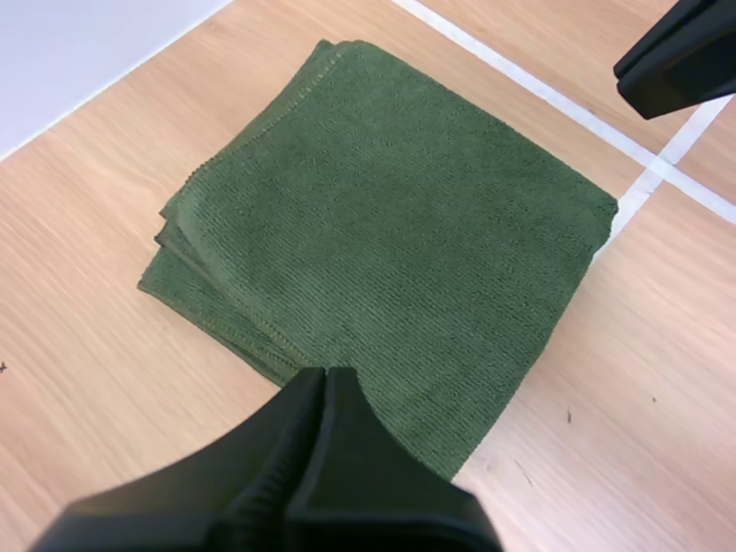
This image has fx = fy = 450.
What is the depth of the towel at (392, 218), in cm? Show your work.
Physical size ≈ 18.4 cm
Edge pixels: (282, 384), (470, 103)
Size in the image = √((470 - 282)² + (384 - 103)²) = 338 px
Distance = focal length × physical size / size in the image = 450 × 18.4 / 338 = 24.5 cm
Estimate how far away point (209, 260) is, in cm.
22.7
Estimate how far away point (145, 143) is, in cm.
28.1
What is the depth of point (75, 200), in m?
0.268
